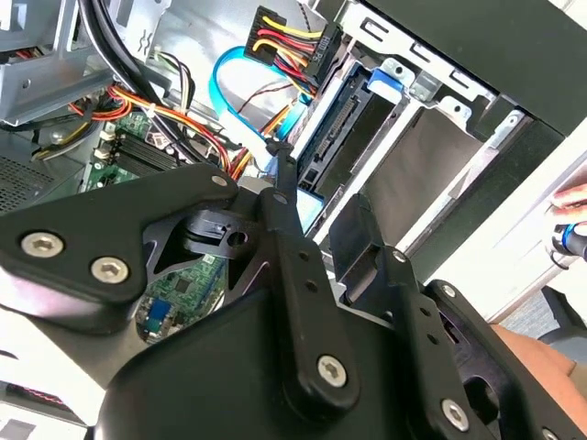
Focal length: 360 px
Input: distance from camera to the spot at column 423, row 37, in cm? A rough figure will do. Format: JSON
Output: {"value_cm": 15}
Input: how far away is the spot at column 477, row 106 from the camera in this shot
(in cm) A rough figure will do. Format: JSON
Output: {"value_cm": 17}
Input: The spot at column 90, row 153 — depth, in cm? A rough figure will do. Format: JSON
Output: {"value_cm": 36}
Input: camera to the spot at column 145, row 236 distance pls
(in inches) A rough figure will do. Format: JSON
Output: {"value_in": 3}
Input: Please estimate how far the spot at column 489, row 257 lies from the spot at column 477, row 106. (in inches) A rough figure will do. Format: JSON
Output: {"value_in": 12}
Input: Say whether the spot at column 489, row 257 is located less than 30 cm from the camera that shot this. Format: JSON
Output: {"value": false}
